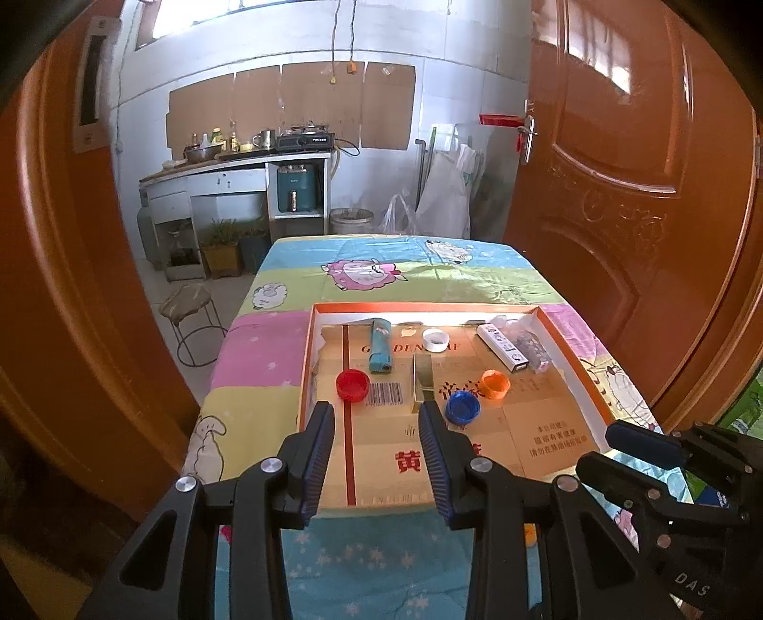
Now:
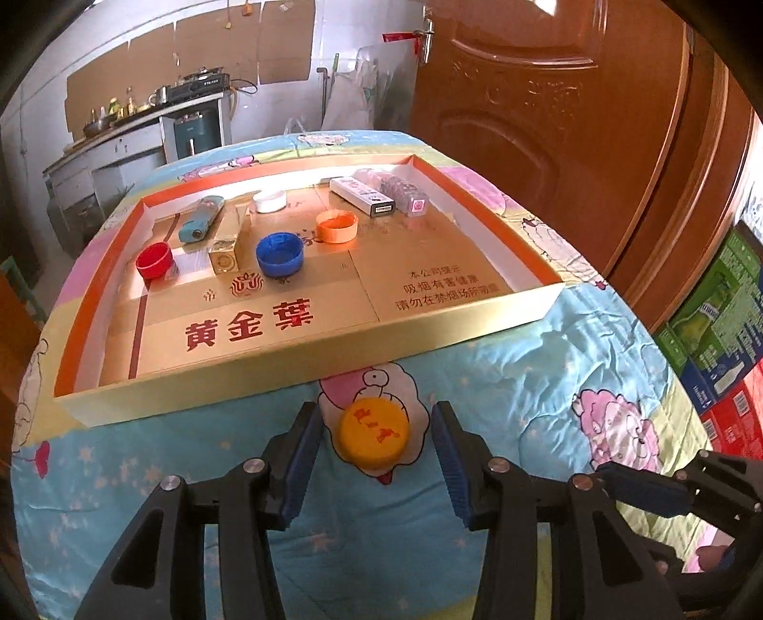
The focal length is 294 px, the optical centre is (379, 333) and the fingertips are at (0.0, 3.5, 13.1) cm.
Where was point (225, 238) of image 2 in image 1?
[412, 378]
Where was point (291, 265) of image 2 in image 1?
[471, 420]
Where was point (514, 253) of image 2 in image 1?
[598, 410]
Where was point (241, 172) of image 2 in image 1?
[409, 306]
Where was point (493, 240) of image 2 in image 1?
[587, 398]
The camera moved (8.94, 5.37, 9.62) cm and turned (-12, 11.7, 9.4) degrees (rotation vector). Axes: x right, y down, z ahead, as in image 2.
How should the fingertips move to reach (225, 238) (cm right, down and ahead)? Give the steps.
In image 1: (412, 378)
Lens distortion: too large to triangulate
Depth ~ 16.4 cm
Right of the camera ~ -10.0 cm
Down from the camera ~ -6.2 cm
From the fingertips = (right, down, depth) - fingertips = (-10.0, -6.2, 16.4) - (0.0, 3.5, 13.1) = (-10.0, -9.7, 3.3) cm
Between the fingers? no
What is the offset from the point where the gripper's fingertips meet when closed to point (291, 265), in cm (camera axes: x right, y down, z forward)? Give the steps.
In image 1: (471, 420)
Lens distortion: too large to triangulate
Depth ~ 16.6 cm
Right of the camera ~ -5.2 cm
Down from the camera ~ -4.1 cm
From the fingertips = (right, down, depth) - fingertips = (-5.2, -4.1, 16.6) - (0.0, 3.5, 13.1) = (-5.2, -7.6, 3.5) cm
Between the fingers? no
